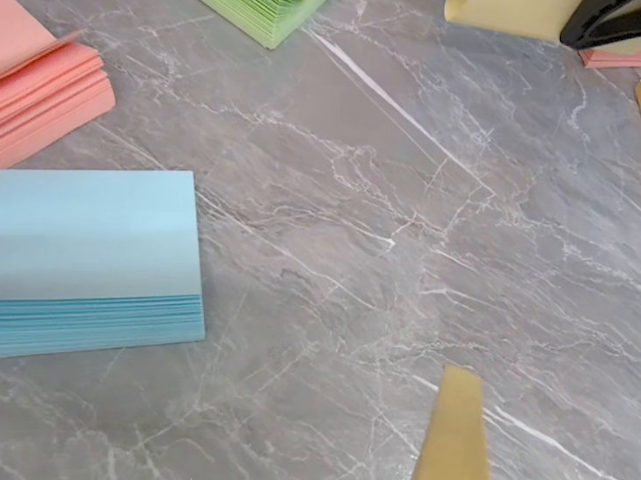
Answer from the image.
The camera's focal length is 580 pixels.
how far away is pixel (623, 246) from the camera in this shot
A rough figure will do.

31 centimetres

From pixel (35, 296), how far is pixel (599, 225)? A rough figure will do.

28 centimetres

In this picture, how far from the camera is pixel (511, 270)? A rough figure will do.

29 centimetres

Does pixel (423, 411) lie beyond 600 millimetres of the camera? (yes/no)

no

